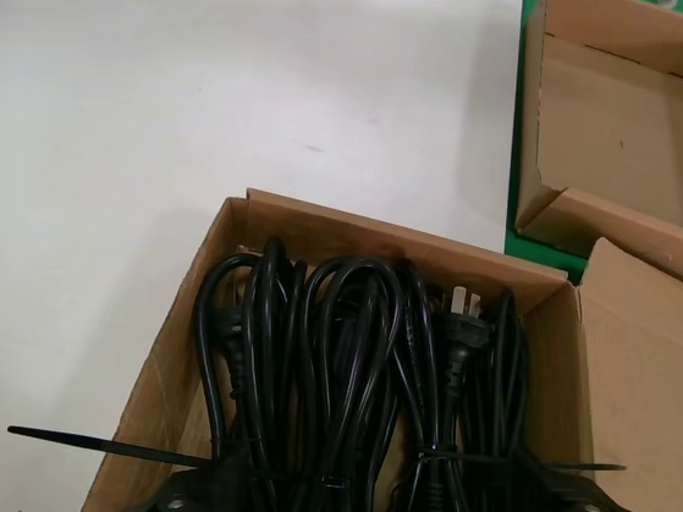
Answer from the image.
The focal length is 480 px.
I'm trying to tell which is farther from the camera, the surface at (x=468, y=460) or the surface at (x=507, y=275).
the surface at (x=507, y=275)
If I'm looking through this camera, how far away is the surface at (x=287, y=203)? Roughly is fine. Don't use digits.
twenty-four centimetres
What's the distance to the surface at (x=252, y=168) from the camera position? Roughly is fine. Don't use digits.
thirty-two centimetres
